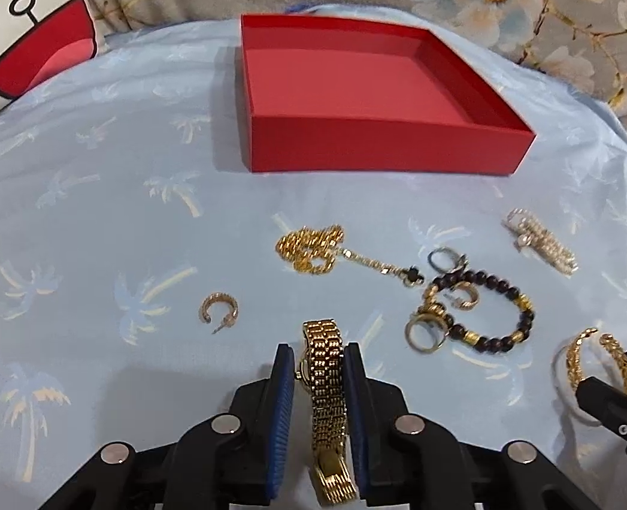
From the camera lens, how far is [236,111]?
316 mm

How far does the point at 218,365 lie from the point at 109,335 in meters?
0.056

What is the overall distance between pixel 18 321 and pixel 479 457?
0.681 feet

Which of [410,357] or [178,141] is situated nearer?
[410,357]

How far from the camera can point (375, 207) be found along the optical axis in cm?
24.4

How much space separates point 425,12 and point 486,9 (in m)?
0.099

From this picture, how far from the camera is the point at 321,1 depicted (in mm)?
454

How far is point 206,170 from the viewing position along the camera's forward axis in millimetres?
249

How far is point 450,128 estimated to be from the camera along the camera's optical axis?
0.819 ft

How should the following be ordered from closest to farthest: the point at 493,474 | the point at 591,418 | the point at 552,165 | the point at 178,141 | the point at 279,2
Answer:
the point at 493,474 < the point at 591,418 < the point at 178,141 < the point at 552,165 < the point at 279,2

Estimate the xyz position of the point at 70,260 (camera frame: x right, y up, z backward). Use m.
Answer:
(-0.139, -0.003, -0.178)

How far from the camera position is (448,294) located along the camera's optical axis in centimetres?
19.9

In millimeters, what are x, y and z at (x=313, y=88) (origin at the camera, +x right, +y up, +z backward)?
(0, 171, -351)

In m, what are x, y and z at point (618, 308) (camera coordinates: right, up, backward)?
(0.236, -0.041, -0.209)

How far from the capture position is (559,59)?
18.51 inches

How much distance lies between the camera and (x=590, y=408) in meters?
0.131

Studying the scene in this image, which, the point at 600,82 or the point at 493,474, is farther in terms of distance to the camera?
the point at 600,82

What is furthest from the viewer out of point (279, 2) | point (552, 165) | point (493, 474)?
point (279, 2)

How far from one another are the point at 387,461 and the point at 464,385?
0.370 ft

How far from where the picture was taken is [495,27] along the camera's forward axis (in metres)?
0.451

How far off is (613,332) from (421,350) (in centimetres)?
16.0

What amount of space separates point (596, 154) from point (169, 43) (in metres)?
0.598
